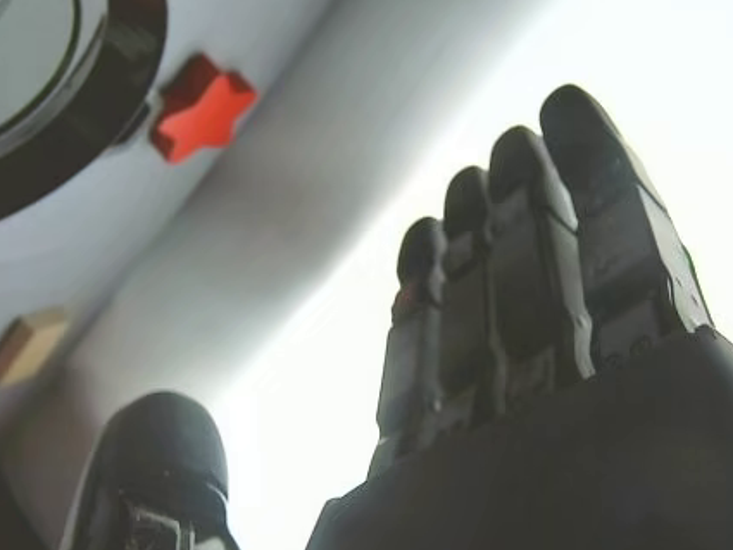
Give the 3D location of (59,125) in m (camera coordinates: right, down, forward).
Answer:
(-0.131, -0.064, 0.270)

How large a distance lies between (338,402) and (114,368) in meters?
0.18

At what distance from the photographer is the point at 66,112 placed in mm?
269

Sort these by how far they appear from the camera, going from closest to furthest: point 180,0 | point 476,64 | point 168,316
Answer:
1. point 180,0
2. point 476,64
3. point 168,316

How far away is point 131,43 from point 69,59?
0.03 m

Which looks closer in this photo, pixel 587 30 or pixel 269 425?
pixel 587 30

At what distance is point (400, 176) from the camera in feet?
1.28

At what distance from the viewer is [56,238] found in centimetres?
35.0

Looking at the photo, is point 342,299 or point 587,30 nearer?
point 587,30

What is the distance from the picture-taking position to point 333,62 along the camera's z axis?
37.8 cm

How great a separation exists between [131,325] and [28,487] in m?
0.21

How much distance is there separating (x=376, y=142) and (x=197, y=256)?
0.16 metres

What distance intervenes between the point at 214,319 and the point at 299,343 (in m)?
0.07

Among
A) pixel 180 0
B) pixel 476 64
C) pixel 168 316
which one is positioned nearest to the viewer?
pixel 180 0

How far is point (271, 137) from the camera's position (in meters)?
0.40

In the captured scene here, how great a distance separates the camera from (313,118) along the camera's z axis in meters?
0.39

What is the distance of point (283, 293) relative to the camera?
0.43 meters

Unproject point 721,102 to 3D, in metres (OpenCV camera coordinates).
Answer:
(0.203, -0.099, 0.316)

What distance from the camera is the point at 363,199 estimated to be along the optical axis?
40.0 cm

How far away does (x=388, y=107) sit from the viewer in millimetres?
378

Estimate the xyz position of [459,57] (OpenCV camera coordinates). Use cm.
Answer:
(5.7, -13.1, 35.8)

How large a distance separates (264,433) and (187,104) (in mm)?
260

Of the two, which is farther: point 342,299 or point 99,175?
point 342,299
